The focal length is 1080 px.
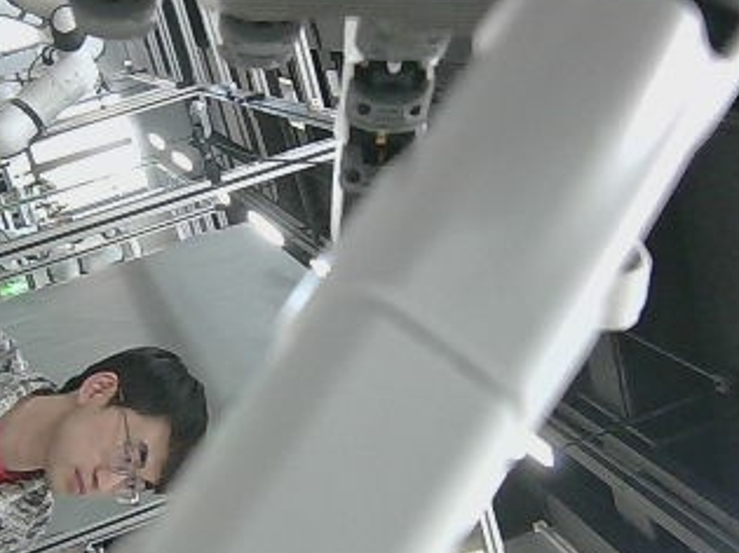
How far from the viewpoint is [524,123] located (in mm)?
85

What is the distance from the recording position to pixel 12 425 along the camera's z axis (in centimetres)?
147.1

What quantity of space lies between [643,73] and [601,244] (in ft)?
0.04

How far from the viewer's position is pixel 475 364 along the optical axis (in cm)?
8.6

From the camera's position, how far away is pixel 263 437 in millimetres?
89

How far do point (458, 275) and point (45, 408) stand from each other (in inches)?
58.39

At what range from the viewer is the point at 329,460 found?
3.35 inches

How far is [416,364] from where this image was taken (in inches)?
3.39

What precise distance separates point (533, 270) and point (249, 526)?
0.099ft

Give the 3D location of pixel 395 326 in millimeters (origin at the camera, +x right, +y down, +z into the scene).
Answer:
(2, 4, 86)

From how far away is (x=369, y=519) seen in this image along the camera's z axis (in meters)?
0.09

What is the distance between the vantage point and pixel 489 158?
0.279 ft

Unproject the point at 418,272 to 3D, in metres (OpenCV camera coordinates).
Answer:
(0.004, 0.000, 0.085)

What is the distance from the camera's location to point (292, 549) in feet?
0.28

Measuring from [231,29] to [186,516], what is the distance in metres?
0.09

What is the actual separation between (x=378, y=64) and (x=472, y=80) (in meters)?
0.10

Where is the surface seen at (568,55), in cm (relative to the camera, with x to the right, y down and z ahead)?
(1.5, -1.7, 8.4)
